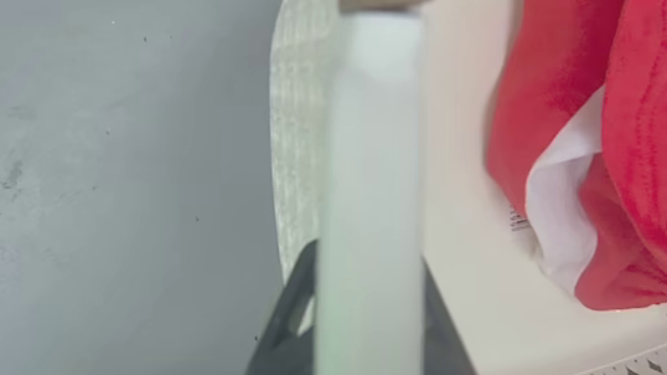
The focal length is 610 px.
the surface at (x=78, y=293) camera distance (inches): 17.9
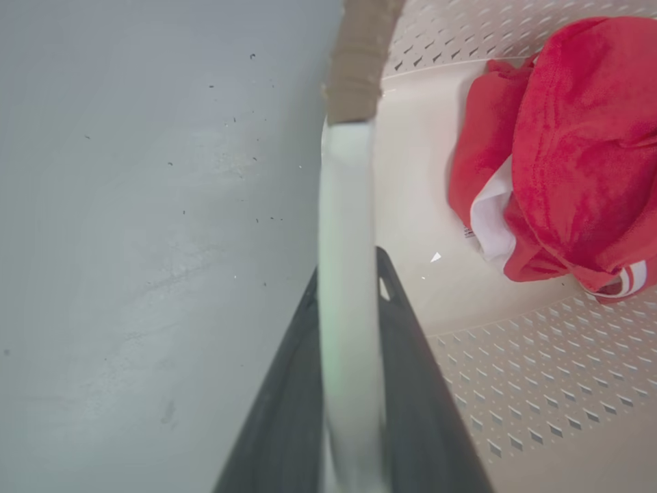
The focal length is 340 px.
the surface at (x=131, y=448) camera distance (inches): 11.5
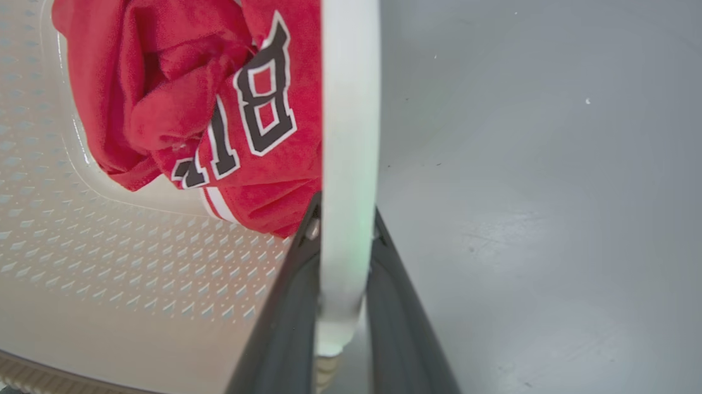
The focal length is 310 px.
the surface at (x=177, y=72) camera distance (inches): 5.7
